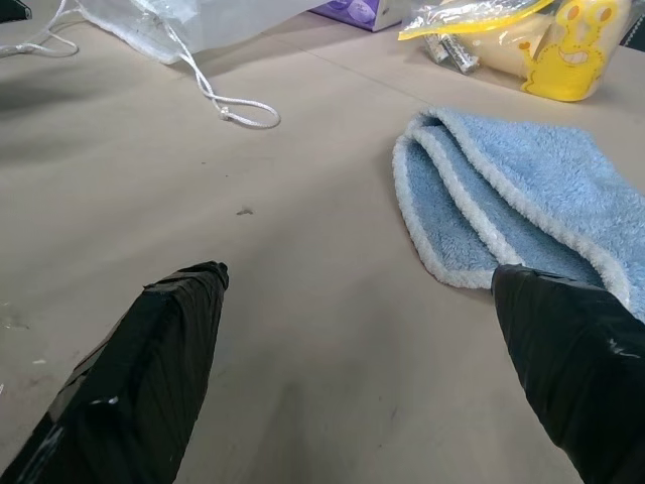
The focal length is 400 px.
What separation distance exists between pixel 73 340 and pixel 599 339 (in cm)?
15.4

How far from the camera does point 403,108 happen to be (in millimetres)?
310

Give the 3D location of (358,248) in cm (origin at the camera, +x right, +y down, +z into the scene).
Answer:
(1.9, 0.4, 19.0)

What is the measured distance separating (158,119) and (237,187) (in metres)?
0.09

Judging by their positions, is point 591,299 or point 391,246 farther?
point 391,246

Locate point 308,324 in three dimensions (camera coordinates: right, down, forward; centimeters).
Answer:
(-0.3, 3.2, 15.3)

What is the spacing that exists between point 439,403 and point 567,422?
2.73 inches

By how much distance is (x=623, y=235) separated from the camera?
0.17m

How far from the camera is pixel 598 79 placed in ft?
1.16

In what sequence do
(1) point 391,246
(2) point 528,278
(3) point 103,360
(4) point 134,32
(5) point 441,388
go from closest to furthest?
(3) point 103,360 < (2) point 528,278 < (5) point 441,388 < (1) point 391,246 < (4) point 134,32

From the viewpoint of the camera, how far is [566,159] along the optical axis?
0.715 feet

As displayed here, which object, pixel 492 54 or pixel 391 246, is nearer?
pixel 391 246

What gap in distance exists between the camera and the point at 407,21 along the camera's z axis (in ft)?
1.26

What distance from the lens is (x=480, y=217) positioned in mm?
184

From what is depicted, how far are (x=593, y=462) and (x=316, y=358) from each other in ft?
0.30

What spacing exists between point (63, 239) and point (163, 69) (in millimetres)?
204

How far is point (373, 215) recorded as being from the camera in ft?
0.69

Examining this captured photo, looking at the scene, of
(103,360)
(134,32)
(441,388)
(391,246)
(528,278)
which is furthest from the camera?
(134,32)

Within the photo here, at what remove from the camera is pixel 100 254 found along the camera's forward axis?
0.559ft

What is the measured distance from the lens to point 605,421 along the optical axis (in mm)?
61

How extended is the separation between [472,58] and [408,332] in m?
0.33

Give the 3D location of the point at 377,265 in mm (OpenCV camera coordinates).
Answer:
(28, 11, 183)

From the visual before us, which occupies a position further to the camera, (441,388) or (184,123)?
(184,123)
